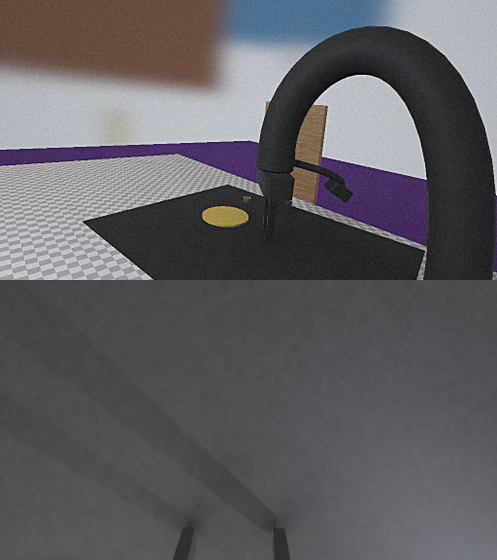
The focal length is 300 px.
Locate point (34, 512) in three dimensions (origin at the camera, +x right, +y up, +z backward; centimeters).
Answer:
(-9.5, -4.1, -13.5)

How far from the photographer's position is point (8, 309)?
89mm

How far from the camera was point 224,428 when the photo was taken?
11.0 centimetres

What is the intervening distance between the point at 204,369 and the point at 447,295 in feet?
0.24

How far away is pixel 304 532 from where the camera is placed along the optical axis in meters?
0.14

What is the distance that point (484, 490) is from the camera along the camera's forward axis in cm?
12.4

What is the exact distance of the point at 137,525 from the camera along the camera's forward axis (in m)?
0.14

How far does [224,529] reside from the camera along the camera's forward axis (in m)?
0.14

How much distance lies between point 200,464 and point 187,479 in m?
0.01

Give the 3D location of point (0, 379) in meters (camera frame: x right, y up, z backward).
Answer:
(-0.082, 0.013, -0.101)

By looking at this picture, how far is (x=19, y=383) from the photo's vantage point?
0.333 ft

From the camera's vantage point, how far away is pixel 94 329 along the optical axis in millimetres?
92

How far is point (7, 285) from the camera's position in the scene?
8.5 cm

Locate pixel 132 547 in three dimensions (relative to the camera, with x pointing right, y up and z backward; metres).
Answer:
(-0.056, -0.061, -0.147)
